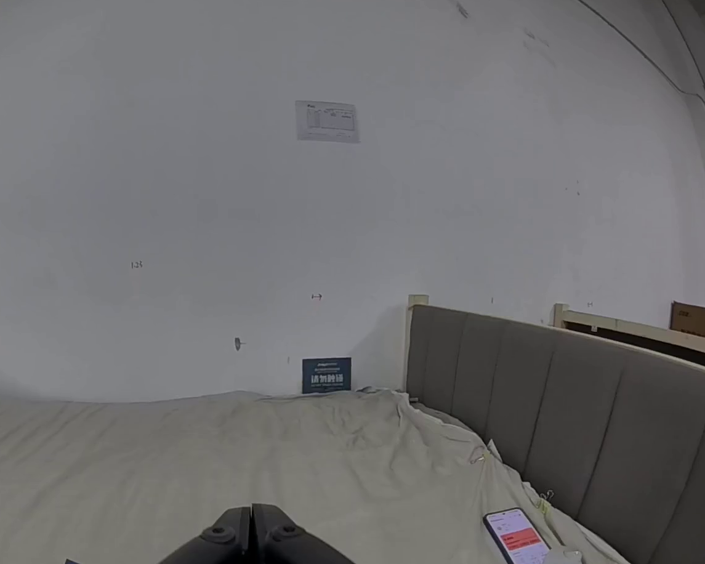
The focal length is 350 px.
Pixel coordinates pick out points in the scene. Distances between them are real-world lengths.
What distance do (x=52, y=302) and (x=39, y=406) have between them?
378 mm

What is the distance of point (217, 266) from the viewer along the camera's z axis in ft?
3.589

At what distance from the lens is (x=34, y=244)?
88.8 centimetres

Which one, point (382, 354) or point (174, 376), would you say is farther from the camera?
point (382, 354)

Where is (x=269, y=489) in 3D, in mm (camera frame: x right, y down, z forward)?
(-136, 370, 536)

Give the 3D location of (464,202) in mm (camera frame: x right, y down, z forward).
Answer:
(455, -324, 1378)

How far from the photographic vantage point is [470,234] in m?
1.385

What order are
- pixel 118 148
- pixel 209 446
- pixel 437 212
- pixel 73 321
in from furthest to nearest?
pixel 437 212 → pixel 118 148 → pixel 73 321 → pixel 209 446

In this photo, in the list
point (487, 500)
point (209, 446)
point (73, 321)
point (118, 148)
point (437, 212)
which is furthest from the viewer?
point (437, 212)

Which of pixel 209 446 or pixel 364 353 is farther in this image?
pixel 364 353

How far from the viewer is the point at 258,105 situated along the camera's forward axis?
3.749 feet

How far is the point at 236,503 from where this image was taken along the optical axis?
18.78 inches

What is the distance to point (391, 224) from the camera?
1278mm

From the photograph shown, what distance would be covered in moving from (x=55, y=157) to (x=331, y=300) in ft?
3.773

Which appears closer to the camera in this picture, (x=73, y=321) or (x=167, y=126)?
(x=73, y=321)

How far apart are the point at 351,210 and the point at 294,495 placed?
0.947m

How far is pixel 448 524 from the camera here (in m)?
0.461

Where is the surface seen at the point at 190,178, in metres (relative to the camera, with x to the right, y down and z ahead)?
(-0.517, -0.369, 1.070)

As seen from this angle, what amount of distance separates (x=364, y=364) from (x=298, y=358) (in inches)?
9.57

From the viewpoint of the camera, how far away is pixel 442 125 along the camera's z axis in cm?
135.9

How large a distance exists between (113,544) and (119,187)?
3.581 ft

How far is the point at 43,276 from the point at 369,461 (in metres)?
1.217

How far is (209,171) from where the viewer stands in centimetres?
108.9
